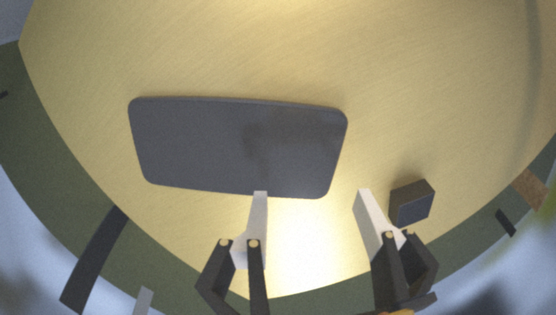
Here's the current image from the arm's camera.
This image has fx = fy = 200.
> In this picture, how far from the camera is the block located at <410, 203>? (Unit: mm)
approx. 152 millimeters
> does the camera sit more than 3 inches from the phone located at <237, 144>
yes
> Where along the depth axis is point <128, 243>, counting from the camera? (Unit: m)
approx. 1.519 meters
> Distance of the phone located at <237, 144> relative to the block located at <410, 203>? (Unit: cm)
approx. 15.5 centimeters
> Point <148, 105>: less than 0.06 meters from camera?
no
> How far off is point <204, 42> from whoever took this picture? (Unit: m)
approx. 0.107 meters
